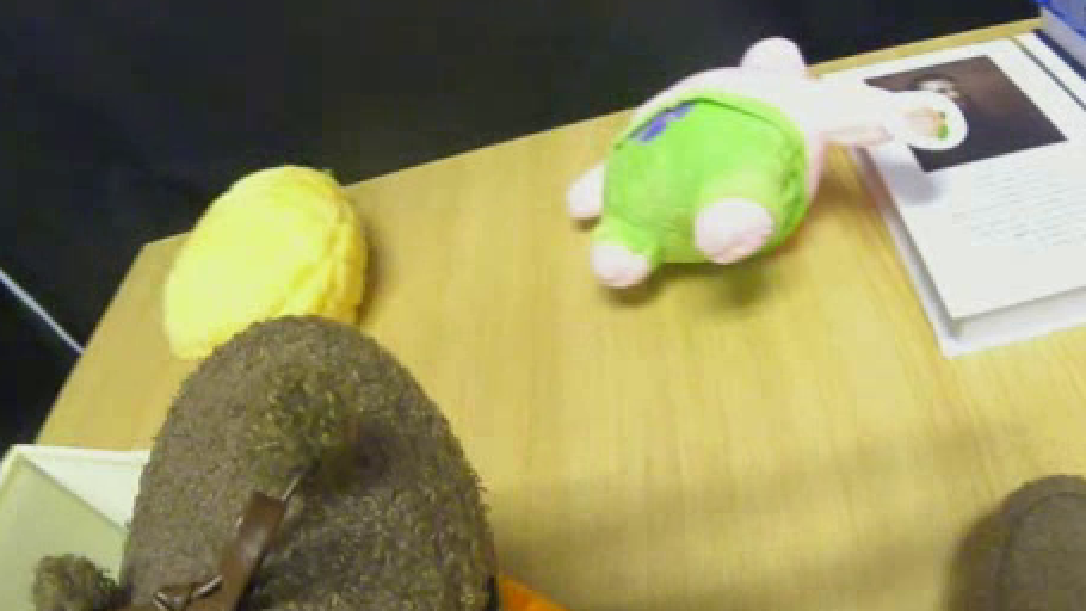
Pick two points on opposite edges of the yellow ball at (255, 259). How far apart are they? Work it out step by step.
Actual span ≈ 14.9 cm
Edges: (163, 284), (364, 231)
Span in the image = √((364 - 163)² + (284 - 231)²) = 208 px
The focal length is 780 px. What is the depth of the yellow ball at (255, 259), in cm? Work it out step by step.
Distance = focal length · actual span / span in the image = 780 · 14.9 / 208 = 55.9 cm
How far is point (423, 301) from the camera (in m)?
0.556
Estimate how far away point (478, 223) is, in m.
0.603
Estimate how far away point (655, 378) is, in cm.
41.9
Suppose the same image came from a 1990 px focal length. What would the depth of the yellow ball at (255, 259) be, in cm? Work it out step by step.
Distance = focal length · actual span / span in the image = 1990 · 14.9 / 208 = 142.6 cm
